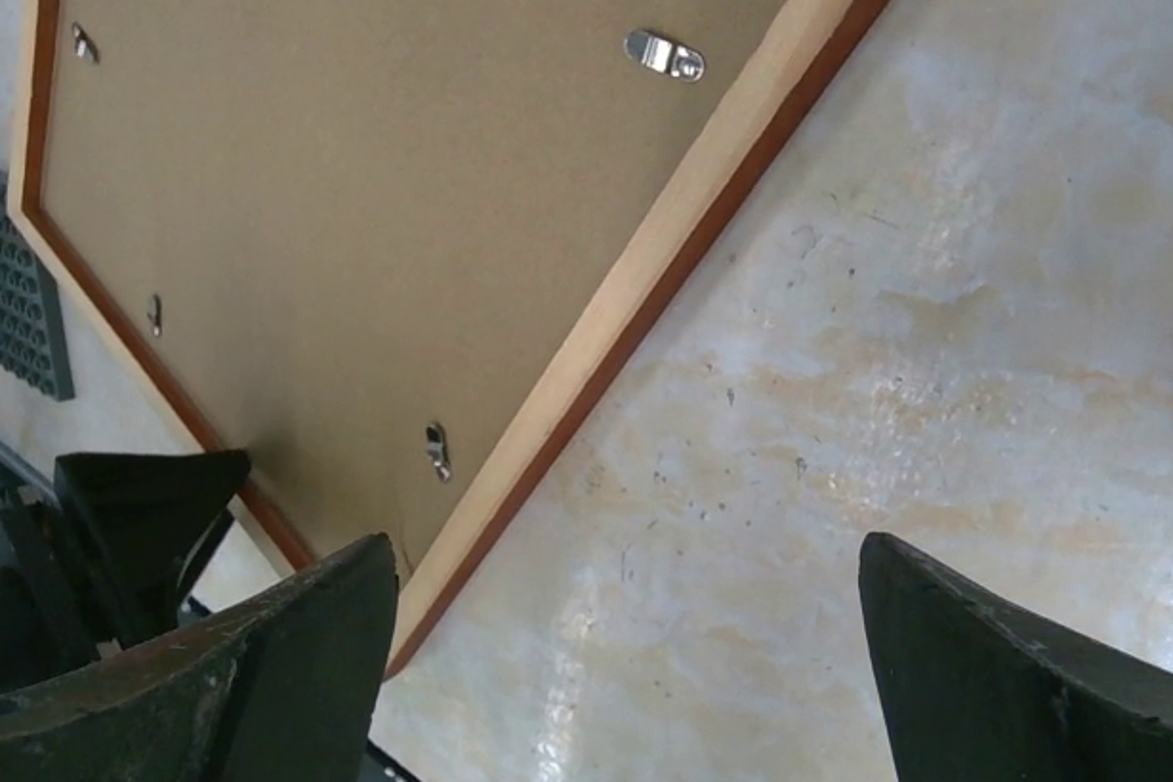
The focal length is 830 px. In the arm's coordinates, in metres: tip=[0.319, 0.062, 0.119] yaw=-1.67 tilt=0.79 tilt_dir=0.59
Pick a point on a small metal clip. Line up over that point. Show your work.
Small metal clip: pixel (657, 50)
Spot straight below the gripper: (833, 420)
Error right in the image: about -0.054 m
Error up in the image: about 0.099 m
Image right, in the arm's axes = (cos(yaw), sin(yaw)) = (cos(-1.67), sin(-1.67)) = (-0.099, -0.995)
Image up, in the arm's axes = (-sin(yaw), cos(yaw)) = (0.995, -0.099)
Move = error right * image right + error up * image up = -0.054 * (-0.099, -0.995) + 0.099 * (0.995, -0.099) = (0.104, 0.044) m
New position = tip + move = (0.319, 0.062) + (0.104, 0.044) = (0.423, 0.106) m
Distance to move = sqrt(0.104^2 + 0.044^2) = 0.113 m
Lined up to begin with (within 0.02 m)? 0.113 >= 0.02, so no
